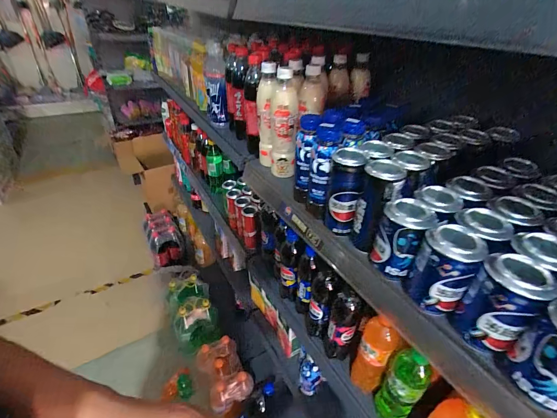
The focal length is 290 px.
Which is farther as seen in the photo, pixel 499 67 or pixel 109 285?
pixel 109 285

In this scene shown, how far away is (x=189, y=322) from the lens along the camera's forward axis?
1.340m

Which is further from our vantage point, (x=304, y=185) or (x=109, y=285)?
(x=109, y=285)

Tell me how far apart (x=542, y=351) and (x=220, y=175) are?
1.045 metres

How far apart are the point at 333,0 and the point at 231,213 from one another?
74.0cm

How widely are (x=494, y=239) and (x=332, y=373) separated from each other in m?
0.521

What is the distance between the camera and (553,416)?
0.294m

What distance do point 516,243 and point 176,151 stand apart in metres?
1.513

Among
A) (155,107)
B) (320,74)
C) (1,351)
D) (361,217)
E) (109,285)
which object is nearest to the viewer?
(1,351)

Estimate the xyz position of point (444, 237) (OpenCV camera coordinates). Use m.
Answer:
(0.199, 0.034, 0.352)

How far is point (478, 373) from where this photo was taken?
35.2 centimetres

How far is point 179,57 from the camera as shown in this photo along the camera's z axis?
1102 mm

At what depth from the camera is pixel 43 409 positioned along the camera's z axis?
279mm

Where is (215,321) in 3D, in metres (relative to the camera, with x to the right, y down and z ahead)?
(-0.285, 0.512, 1.340)

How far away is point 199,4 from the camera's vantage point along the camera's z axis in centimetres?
69.1

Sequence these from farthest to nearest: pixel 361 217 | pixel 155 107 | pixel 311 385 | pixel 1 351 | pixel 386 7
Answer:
pixel 155 107
pixel 311 385
pixel 386 7
pixel 361 217
pixel 1 351

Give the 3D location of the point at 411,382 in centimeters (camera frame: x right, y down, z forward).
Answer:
(21.8, 28.4, 48.2)

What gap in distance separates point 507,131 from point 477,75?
0.115 meters

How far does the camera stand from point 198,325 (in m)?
1.351

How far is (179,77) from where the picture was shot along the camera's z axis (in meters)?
1.204

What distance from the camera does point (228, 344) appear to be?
4.089ft

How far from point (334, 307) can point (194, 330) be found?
0.947 metres
